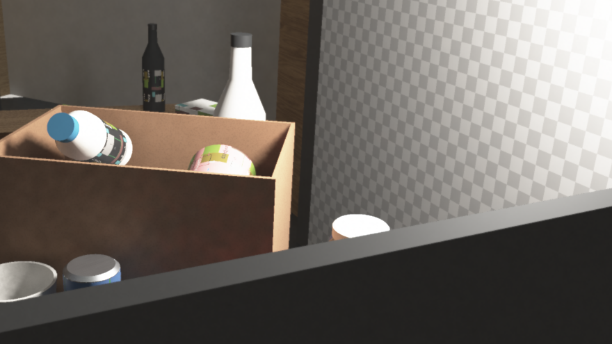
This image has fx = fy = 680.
**I need to know which of the spot at (477, 192) and the bottle at (89, 138) is farther from the camera.**
the spot at (477, 192)

**I need to know which of the spot at (608, 7) and the spot at (316, 46) is farther from the camera.**
the spot at (316, 46)

**I need to know which of the spot at (124, 235) and the spot at (567, 322) is farther from the camera.**
the spot at (124, 235)

**I need to know which of the spot at (178, 159) and the spot at (499, 10) is farther from the camera.**
the spot at (499, 10)

**What distance separates the spot at (124, 235) from the bottle at (89, 138)?**
119 mm

**Tell me how far it is between the spot at (477, 192) and the spot at (499, 10).**
300 mm

